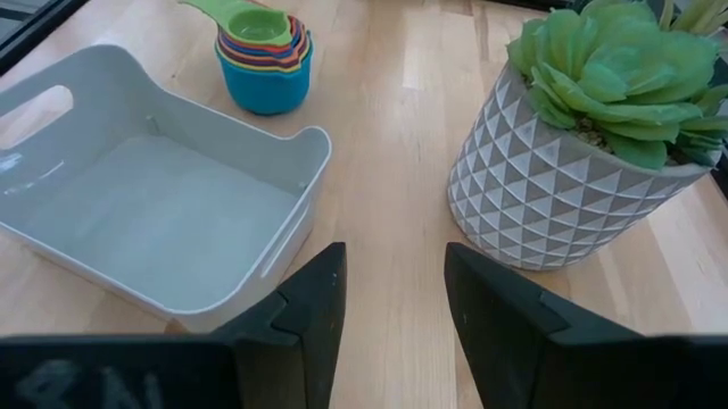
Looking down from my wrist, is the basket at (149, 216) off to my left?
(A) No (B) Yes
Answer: B
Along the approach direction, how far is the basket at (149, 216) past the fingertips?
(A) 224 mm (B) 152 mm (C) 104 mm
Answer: B
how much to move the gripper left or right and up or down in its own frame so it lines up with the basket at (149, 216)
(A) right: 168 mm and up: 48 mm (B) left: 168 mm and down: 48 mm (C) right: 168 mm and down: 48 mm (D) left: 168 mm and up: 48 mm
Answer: B
